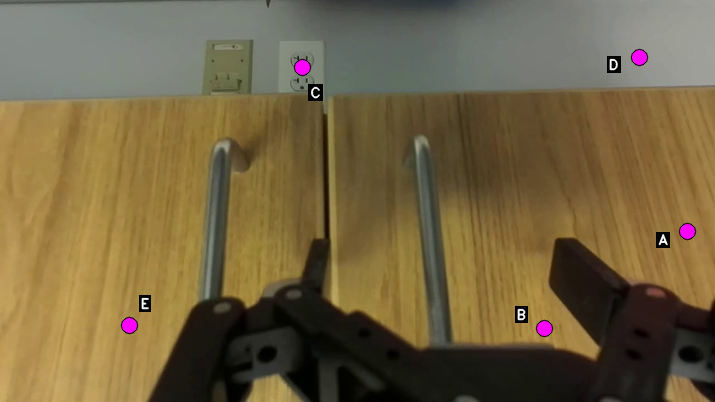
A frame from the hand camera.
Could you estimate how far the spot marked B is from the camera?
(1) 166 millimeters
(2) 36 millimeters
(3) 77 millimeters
1
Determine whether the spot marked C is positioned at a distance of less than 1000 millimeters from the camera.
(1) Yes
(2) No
1
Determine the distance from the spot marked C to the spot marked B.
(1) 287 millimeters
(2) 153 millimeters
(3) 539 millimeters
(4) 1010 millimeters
3
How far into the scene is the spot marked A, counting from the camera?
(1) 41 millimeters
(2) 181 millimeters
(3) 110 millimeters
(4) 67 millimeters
2
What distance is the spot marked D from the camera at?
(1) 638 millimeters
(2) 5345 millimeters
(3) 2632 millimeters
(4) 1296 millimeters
1
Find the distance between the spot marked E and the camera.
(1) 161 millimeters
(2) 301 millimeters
1
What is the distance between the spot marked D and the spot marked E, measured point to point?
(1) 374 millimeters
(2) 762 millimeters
2
